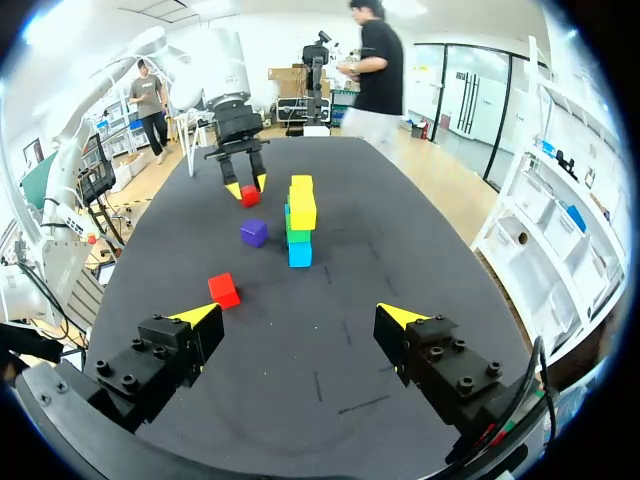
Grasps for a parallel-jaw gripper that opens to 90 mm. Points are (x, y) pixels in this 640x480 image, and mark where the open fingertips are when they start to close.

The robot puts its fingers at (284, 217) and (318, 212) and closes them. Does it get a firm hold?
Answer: Yes

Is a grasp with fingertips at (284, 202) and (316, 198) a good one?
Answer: Yes

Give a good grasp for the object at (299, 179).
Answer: [[282, 212], [319, 212]]

